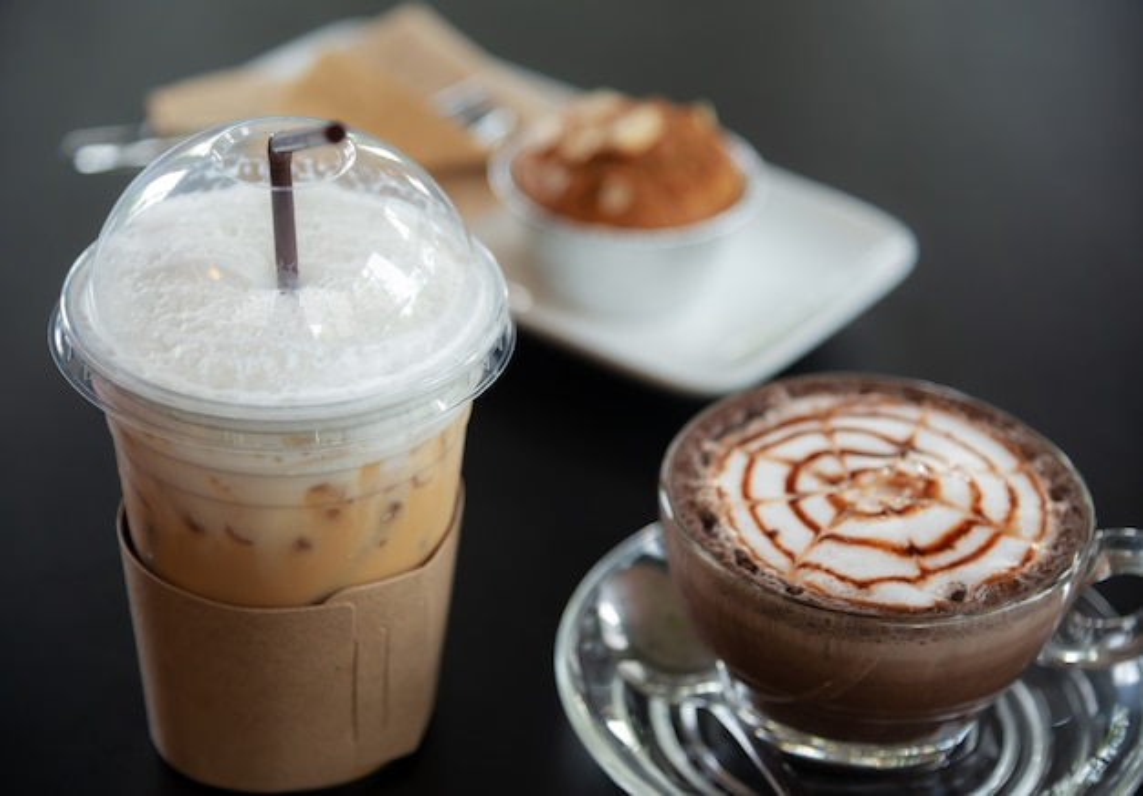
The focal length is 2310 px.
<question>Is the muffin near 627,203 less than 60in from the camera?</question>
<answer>yes</answer>
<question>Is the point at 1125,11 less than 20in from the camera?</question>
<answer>no</answer>
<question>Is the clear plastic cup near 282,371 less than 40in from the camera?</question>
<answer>yes</answer>
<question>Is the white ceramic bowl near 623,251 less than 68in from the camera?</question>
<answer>yes</answer>
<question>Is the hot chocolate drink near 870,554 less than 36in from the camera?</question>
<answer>yes</answer>
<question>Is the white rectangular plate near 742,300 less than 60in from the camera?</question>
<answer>yes</answer>
